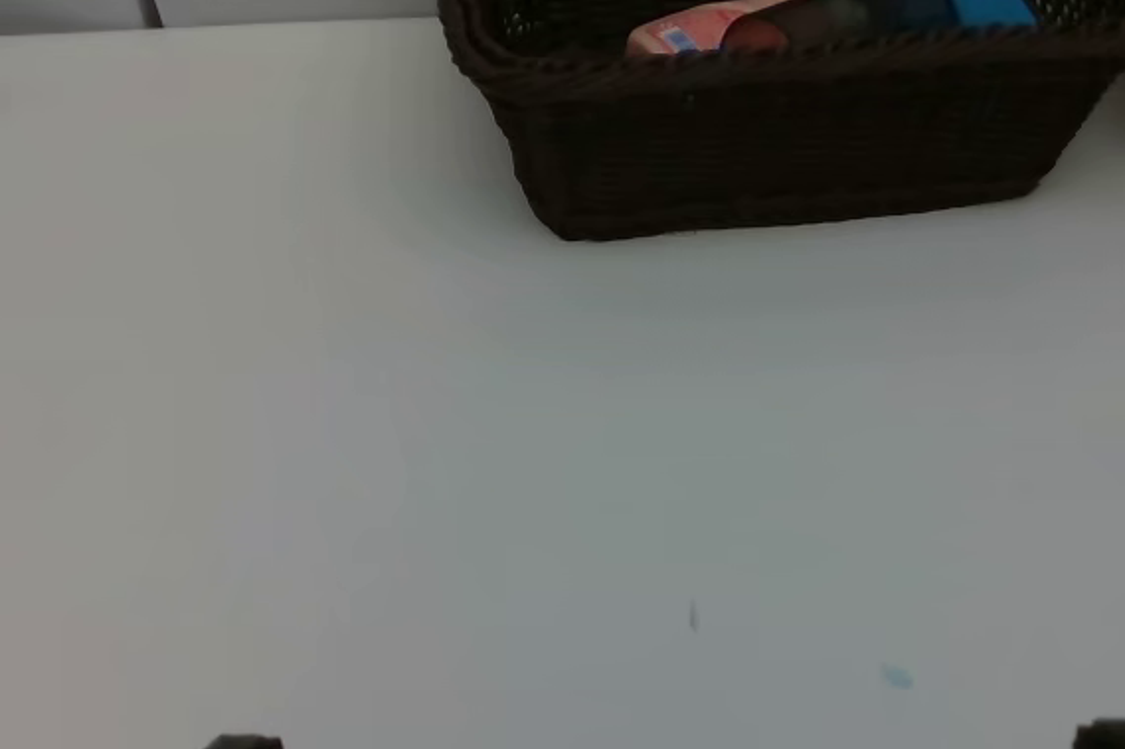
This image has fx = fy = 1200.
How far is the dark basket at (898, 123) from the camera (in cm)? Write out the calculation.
Actual size ~ 24.5 cm
Edges: (495, 116), (1084, 116)
Size in the image = 1084 - 495 = 589 px
Distance = focal length * actual size / size in the image = 1200 * 24.5 / 589 = 49.9 cm
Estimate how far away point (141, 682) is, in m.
0.401
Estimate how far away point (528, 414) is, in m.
0.471
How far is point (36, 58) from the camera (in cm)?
59.5
